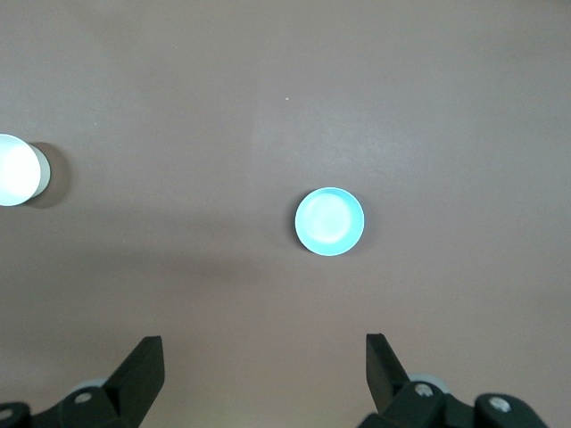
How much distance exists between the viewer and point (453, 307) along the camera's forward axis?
662mm

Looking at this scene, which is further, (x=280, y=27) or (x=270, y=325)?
(x=270, y=325)

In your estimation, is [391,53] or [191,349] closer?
[391,53]

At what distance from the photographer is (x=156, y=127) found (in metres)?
0.614

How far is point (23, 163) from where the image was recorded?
57.7cm

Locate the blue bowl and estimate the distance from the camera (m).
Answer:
(329,222), 0.630 m

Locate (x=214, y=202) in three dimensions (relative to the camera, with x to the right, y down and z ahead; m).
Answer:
(-0.134, -0.023, 0.632)

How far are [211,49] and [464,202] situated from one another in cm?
53.2

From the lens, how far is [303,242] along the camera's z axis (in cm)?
61.1

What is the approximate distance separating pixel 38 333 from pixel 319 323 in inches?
21.28

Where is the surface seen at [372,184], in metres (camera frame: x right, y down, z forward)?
(0.155, -0.057, 0.630)

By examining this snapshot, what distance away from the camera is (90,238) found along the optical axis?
2.090 feet

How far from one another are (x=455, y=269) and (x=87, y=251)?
2.272 feet

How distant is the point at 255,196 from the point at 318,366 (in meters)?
0.355

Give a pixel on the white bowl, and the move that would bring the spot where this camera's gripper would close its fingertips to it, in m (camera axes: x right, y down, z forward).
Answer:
[16, 169], offset (-0.451, -0.137, 0.419)

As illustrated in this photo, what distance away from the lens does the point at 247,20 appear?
0.592m

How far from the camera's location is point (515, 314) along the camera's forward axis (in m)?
0.665

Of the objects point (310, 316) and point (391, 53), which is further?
point (310, 316)

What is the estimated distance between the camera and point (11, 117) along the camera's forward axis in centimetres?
60.7
